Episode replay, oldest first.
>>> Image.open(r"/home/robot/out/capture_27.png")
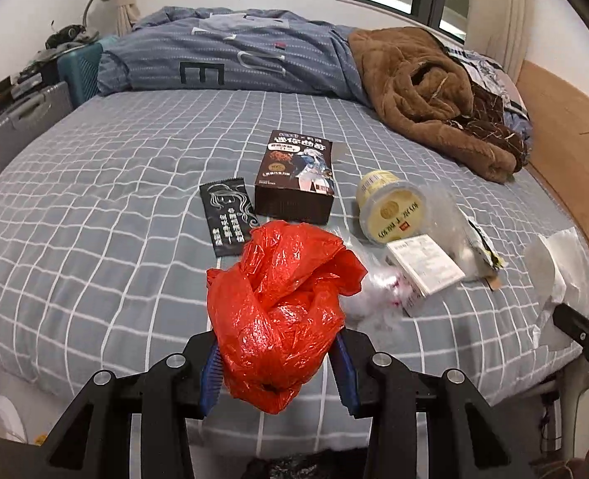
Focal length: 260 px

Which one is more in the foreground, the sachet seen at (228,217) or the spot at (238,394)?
The spot at (238,394).
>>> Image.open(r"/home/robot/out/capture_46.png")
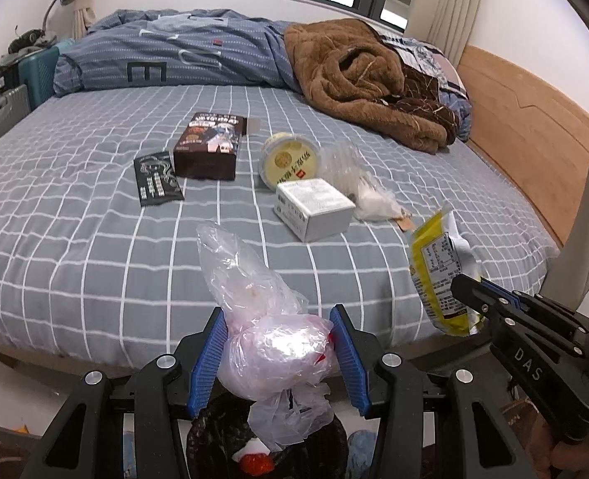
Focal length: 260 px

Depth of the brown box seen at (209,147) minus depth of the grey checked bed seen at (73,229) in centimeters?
~10.0cm.
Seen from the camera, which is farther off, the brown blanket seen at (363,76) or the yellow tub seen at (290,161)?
The brown blanket.
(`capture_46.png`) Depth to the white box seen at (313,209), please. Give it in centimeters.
~27.1cm.
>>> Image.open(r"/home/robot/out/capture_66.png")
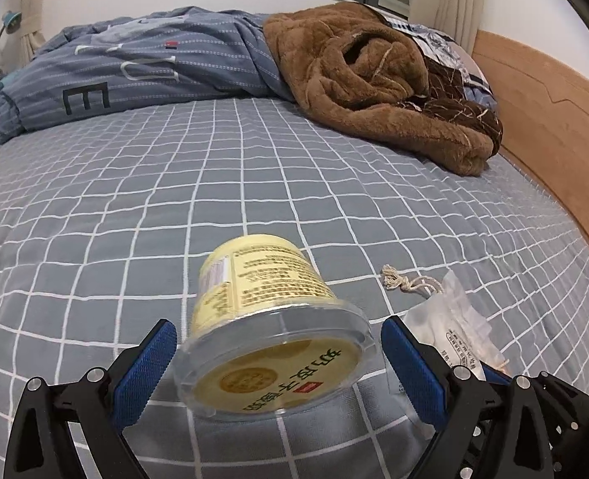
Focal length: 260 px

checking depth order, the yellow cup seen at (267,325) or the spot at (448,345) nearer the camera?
The yellow cup seen at (267,325).
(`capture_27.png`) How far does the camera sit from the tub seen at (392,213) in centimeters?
~27.5cm.
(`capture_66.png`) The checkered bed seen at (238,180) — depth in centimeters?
~28.4cm.
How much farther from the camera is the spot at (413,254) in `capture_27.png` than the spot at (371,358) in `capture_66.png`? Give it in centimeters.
13.7cm.
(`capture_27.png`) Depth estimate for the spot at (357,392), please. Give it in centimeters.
~6.4cm.
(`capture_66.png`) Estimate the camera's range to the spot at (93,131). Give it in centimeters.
~39.6cm.
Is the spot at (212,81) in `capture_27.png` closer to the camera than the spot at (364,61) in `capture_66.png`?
No.
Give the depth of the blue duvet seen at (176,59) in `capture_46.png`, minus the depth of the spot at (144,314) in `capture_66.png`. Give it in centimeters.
50.6cm.
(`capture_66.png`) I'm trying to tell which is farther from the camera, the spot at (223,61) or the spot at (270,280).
The spot at (223,61).
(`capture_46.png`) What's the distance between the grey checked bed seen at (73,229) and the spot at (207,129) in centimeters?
~24.6cm.
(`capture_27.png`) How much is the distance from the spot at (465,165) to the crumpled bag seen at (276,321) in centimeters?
~74.6cm.
